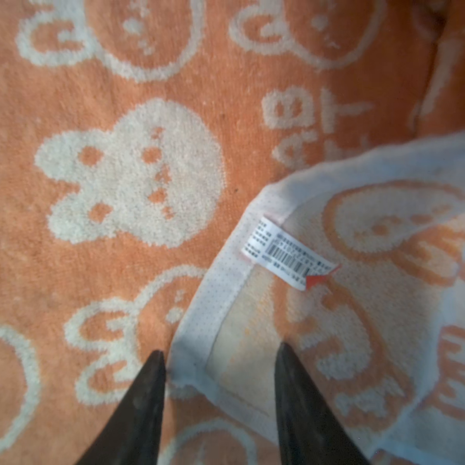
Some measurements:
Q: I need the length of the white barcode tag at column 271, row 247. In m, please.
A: About 0.032 m.
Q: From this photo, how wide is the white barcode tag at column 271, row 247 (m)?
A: About 0.016 m.
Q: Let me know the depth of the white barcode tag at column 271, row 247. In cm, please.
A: About 10.4 cm.
